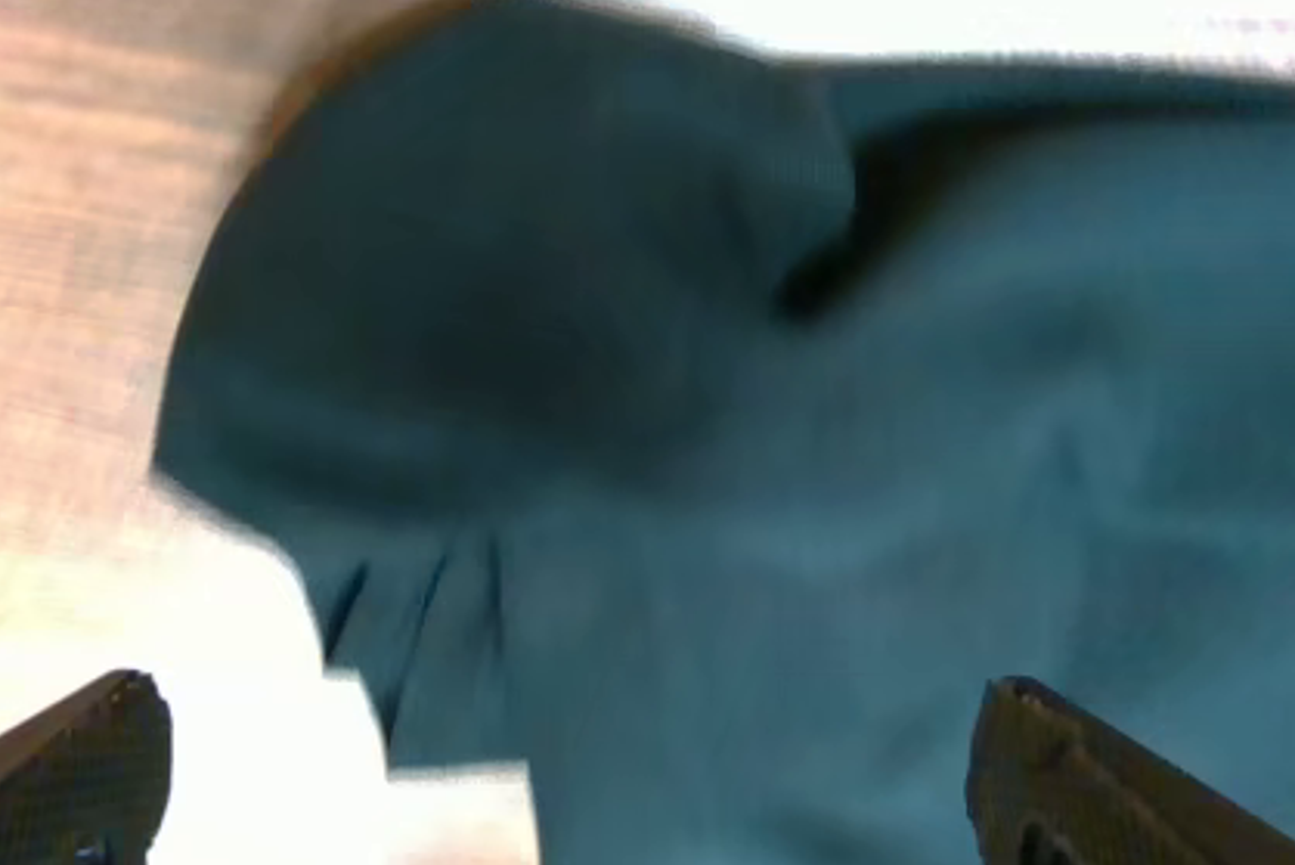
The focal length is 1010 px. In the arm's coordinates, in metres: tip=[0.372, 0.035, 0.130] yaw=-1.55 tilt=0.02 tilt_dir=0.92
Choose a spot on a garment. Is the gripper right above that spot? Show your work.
Garment: pixel (766, 398)
Spot straight below the gripper: (577, 275)
Offset right in the picture ≈ 0.042 m
Offset up in the picture ≈ -0.028 m
Picture right, in the arm's axes = (cos(yaw), sin(yaw)) = (cos(-1.55), sin(-1.55)) = (0.021, -1.000)
Picture up, in the arm's axes = (-sin(yaw), cos(yaw)) = (1.000, 0.021)
Move = offset right × picture right + offset up × picture up = 0.042 × (0.021, -1.000) + (-0.028) × (1.000, 0.021) = (-0.027, -0.043) m
New position = tip + move = (0.372, 0.035) + (-0.027, -0.043) = (0.345, -0.008) m
Distance to move = √((-0.027)² + (-0.043)²) = 0.051 m
Lined up (within 0.02 m)? 0.051 ≥ 0.02, so no
